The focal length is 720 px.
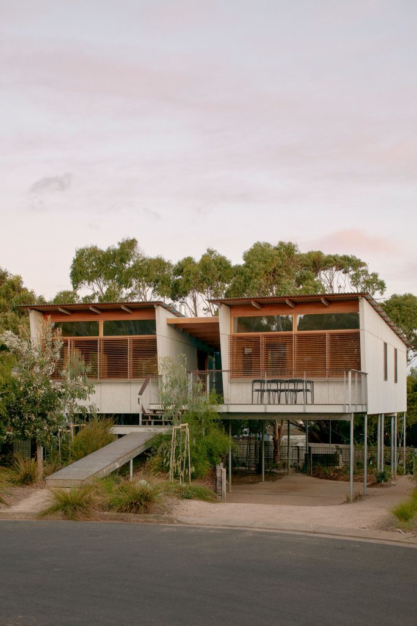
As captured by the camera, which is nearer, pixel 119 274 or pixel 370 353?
pixel 370 353

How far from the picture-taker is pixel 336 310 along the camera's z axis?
21922mm

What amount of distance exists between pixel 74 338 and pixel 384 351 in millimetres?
11127

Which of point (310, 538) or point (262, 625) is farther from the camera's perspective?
point (310, 538)

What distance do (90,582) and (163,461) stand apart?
10248mm

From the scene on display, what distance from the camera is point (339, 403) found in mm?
20625

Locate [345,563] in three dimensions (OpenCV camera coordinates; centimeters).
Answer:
(176, 321, 921)

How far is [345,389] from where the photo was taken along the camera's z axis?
20.6 meters

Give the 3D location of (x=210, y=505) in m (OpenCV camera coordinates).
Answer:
(0.05, 3.98, 14.87)

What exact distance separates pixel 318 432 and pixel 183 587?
103 feet

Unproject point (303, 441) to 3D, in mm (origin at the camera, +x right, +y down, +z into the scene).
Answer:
(5263, 7113, 39938)

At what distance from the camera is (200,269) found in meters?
45.4

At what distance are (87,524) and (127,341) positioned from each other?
11.1m

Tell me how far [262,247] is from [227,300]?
20610mm

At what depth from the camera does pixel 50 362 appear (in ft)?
60.8

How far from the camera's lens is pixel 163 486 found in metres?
14.9

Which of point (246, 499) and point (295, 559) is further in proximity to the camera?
point (246, 499)

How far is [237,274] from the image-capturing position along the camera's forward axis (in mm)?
43344

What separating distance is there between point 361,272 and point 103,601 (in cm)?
4446

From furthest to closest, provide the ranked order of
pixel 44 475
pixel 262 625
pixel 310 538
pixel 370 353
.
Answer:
1. pixel 370 353
2. pixel 44 475
3. pixel 310 538
4. pixel 262 625

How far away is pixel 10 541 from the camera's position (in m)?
10.8

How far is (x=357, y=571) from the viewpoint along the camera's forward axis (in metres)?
8.77

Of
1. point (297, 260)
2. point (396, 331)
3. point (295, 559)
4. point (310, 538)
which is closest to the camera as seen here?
point (295, 559)
